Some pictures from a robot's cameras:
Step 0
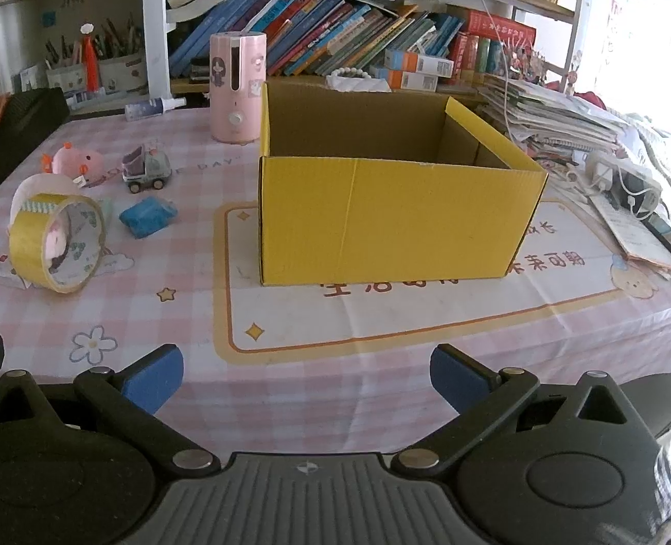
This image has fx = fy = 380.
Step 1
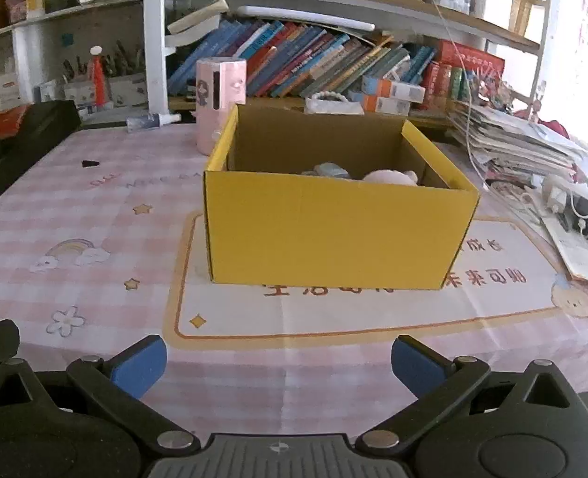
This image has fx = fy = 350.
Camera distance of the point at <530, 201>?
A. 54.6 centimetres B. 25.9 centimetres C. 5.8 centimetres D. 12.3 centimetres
A
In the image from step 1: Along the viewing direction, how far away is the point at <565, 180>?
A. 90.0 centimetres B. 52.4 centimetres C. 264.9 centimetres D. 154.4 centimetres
B
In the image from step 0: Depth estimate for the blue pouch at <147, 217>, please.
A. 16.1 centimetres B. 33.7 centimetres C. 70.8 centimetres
B
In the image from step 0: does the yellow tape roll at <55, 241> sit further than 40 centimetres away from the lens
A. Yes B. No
B
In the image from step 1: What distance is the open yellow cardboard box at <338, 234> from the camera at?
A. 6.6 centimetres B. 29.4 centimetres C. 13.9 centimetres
B
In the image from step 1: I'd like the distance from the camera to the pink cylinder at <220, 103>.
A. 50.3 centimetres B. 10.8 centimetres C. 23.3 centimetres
A
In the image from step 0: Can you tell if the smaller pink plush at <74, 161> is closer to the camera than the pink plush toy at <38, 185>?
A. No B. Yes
A
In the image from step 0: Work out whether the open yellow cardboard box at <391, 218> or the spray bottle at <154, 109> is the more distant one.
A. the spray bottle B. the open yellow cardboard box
A
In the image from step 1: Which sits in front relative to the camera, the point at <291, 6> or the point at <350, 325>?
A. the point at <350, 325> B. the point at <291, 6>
A
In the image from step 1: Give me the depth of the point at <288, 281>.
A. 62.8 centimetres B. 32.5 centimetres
B
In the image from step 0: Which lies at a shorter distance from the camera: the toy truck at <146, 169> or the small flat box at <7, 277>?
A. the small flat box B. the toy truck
A
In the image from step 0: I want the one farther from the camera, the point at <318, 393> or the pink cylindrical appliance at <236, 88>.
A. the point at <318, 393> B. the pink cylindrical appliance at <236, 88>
B
